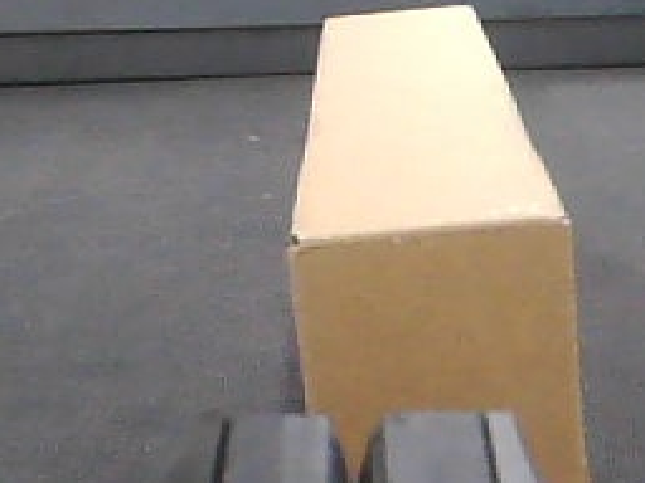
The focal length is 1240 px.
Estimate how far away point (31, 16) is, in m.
0.962
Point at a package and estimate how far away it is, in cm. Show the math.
Pixel: (427, 262)
Edge pixels: (294, 296), (575, 276)
Span in pixels = √((575 - 294)² + (296 - 276)²) = 282 px
Real span ≈ 5.5 cm
Distance from the camera = focal length × real span / span in pixels = 1240 × 5.5 / 282 = 24.2 cm
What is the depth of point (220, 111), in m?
0.883
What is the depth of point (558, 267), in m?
0.243
